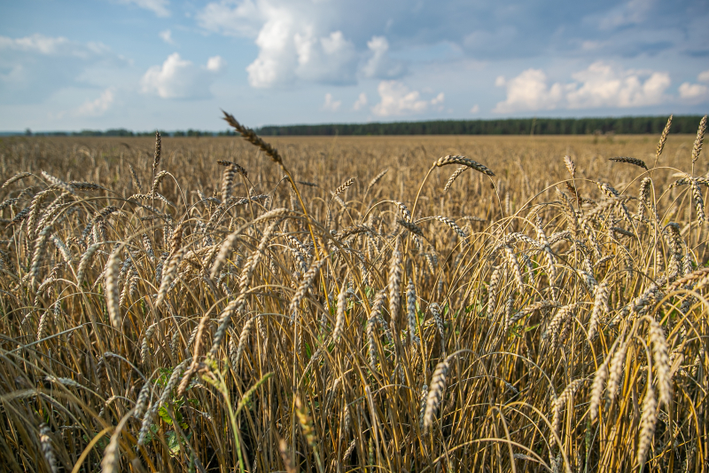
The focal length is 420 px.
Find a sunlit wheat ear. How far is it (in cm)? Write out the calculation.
Position in the image: (661, 362)
Edge pixels: (653, 319), (667, 406)
Apparent span = √((667 − 653)² + (406 − 319)²) = 88 px
Actual span ≈ 8.5 cm
Distance from the camera = focal length × actual span / apparent span = 420 × 8.5 / 88 = 40.6 cm
